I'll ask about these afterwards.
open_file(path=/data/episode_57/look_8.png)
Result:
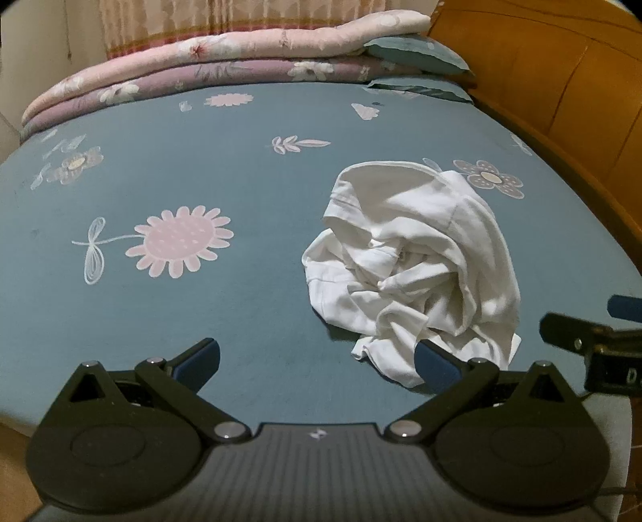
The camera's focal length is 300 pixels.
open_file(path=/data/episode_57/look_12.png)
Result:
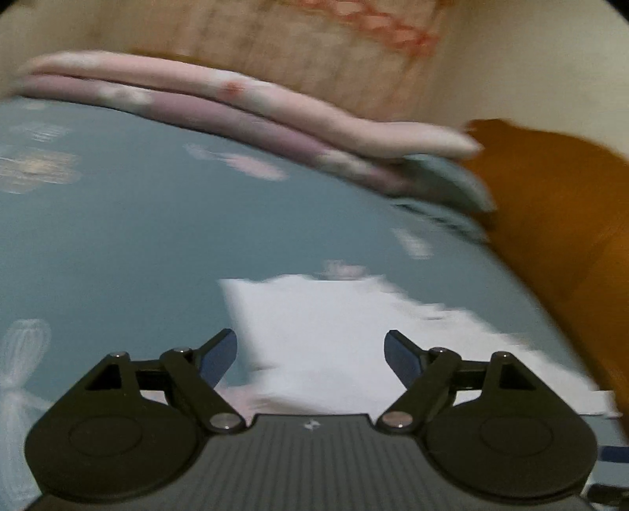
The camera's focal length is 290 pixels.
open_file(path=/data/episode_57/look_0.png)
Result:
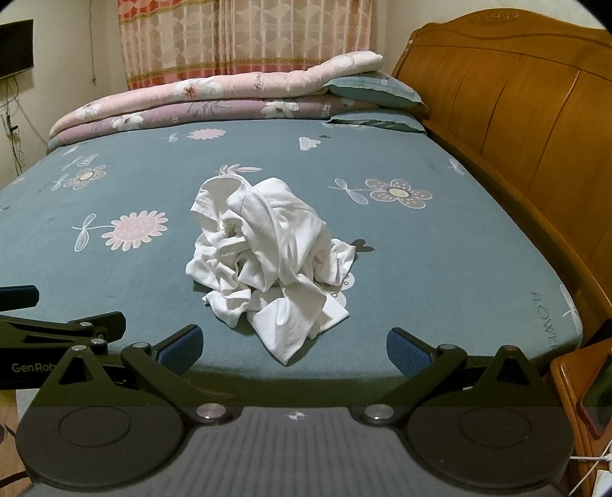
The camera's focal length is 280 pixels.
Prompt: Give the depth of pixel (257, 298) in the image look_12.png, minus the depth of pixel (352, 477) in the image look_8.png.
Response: 23.3 cm

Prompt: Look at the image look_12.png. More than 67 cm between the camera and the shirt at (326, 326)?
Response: No

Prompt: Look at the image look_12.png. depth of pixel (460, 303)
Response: Approx. 47.3 cm

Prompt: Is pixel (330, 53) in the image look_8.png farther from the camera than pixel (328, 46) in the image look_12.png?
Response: No

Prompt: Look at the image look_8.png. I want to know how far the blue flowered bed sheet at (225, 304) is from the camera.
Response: Approx. 32.1 cm

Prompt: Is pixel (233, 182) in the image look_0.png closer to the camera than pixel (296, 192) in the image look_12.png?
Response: Yes

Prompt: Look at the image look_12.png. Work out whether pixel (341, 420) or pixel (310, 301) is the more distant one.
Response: Pixel (310, 301)

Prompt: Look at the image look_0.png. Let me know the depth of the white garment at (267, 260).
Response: Approx. 32.9 cm

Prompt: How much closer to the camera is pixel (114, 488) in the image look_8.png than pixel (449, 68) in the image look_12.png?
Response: 179.5 cm

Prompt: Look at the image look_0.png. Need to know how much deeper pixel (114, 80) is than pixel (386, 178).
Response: Approx. 130.2 cm

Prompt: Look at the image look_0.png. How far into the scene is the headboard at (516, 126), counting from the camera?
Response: Approx. 53.1 cm

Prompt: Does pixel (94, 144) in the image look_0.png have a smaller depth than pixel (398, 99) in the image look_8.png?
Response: No

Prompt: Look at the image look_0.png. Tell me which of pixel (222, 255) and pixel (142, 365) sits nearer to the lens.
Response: Pixel (142, 365)

